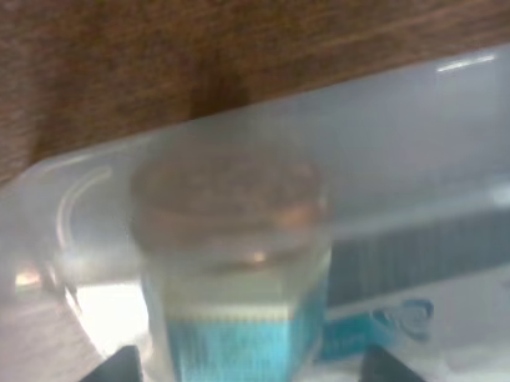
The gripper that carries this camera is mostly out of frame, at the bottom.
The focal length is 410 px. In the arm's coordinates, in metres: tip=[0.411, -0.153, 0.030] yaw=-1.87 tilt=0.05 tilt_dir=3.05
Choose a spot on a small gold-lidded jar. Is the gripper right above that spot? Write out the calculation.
Small gold-lidded jar: at (231, 204)
Going straight down, the gripper lands at: (251, 277)
Error right in the picture ~ -0.006 m
Error up in the picture ~ 0.025 m
Picture right, in the arm's axes = (cos(yaw), sin(yaw)) = (cos(-1.87), sin(-1.87)) = (-0.295, -0.956)
Picture up, in the arm's axes = (-sin(yaw), cos(yaw)) = (0.956, -0.295)
Move = error right * picture right + error up * picture up = -0.006 * (-0.295, -0.956) + 0.025 * (0.956, -0.295) = (0.026, -0.002) m
New position = tip + move = (0.411, -0.153) + (0.026, -0.002) = (0.437, -0.155) m
Distance to move = sqrt(0.026**2 + (-0.002)**2) = 0.026 m
Lined up (within 0.02 m)? 0.026 >= 0.02, so no
